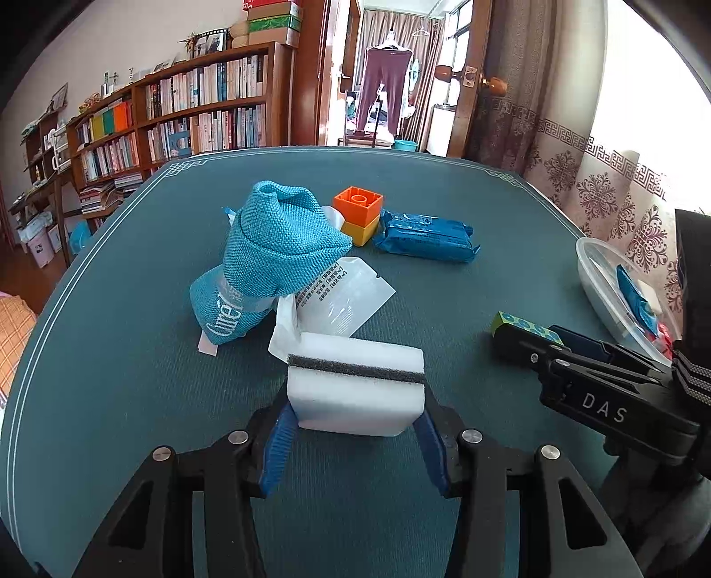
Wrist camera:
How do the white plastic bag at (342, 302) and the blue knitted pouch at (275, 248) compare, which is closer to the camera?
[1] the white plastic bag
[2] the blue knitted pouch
2
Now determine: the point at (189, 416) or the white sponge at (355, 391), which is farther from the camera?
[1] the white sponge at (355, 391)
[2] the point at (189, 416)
2
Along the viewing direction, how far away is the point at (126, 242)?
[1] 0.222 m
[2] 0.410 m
1
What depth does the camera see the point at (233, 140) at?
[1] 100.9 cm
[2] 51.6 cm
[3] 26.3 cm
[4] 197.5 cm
1
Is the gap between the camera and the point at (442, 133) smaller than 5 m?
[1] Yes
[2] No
1
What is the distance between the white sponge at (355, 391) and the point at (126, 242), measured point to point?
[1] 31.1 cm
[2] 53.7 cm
1
